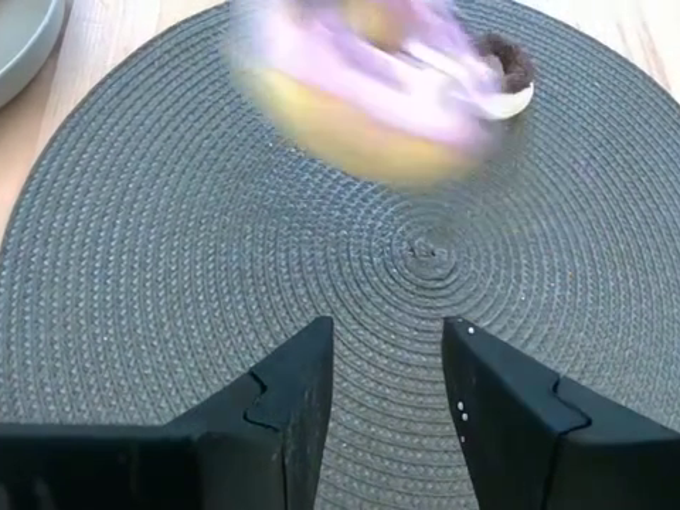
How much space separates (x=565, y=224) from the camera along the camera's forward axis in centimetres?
22.6

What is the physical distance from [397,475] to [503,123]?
0.601ft

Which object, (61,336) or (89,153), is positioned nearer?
(61,336)

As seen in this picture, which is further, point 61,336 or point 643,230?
point 643,230

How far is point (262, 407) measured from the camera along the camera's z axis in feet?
0.207

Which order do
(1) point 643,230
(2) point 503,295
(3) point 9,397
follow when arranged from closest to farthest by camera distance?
(3) point 9,397
(2) point 503,295
(1) point 643,230

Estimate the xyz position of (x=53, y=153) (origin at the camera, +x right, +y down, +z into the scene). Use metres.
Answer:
(-0.134, -0.047, 0.215)

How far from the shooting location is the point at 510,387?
0.070m

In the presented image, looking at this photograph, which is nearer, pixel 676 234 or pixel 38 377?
pixel 38 377

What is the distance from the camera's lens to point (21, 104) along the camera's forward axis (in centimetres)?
22.5

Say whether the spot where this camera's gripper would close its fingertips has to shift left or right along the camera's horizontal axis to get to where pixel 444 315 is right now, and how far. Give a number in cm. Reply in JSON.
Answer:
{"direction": "right", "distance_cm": 3.4}

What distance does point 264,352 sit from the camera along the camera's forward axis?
19.0 cm

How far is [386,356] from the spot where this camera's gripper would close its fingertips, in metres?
0.087

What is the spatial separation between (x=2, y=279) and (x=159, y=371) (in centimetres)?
7.8

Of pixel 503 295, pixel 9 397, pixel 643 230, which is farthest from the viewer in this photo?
pixel 643 230

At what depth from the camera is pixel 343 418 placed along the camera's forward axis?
0.599ft

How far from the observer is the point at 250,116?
0.233m

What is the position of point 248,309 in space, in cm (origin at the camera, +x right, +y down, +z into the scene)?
(-3.9, 2.3, 19.6)

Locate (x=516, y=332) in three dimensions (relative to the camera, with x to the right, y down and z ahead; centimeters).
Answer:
(7.9, 3.4, 20.3)

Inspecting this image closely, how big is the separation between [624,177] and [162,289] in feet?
0.779

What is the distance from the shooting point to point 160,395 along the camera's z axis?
18.0 cm

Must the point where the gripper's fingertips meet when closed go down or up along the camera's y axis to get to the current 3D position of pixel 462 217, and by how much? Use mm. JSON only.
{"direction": "up", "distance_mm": 38}

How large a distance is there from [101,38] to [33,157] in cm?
7.7

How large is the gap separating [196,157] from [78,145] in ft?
0.181

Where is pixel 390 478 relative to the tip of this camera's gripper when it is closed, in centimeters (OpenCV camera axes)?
(0.8, 6.6, 6.7)

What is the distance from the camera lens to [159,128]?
0.741 ft

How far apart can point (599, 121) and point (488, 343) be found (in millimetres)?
222
